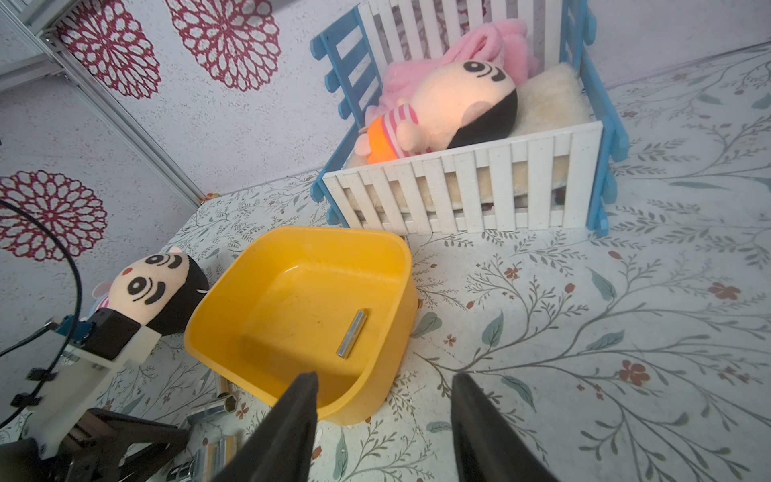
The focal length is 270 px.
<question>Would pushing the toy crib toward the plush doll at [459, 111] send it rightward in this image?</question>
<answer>No.</answer>
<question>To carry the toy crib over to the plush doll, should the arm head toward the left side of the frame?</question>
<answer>Yes.</answer>
